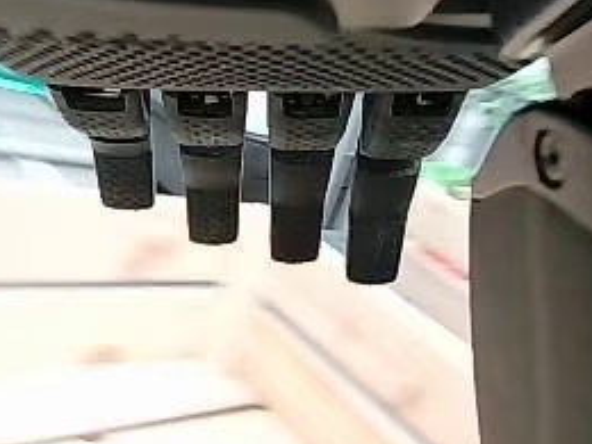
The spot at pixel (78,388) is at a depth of 17.2 inches.
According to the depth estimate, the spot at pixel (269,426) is 19.0 inches from the camera.
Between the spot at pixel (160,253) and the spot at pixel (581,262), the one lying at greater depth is the spot at pixel (160,253).
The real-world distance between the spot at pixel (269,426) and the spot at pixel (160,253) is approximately 5.8 inches.
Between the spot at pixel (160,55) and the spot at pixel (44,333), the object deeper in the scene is the spot at pixel (44,333).
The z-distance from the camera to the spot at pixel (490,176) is 3.7 inches.
